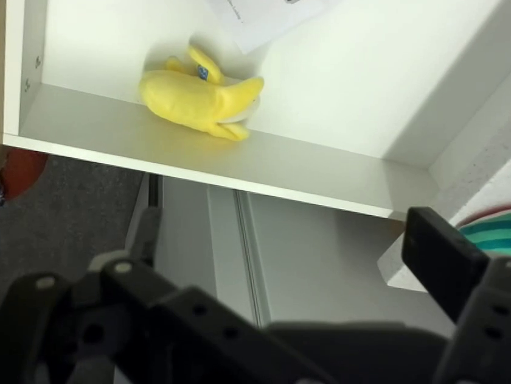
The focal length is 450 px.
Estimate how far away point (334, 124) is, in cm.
51.6
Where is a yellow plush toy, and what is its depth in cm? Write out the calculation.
Pixel: (197, 98)
Opposite edges: (146, 72), (255, 108)
Span in the image = √((255 − 146)² + (108 − 72)²) = 115 px
Real span ≈ 11.5 cm
Distance from the camera = focal length × real span ÷ span in the image = 450 × 11.5 ÷ 115 = 45.0 cm
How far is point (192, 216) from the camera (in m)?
0.64
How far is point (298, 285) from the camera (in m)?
0.50
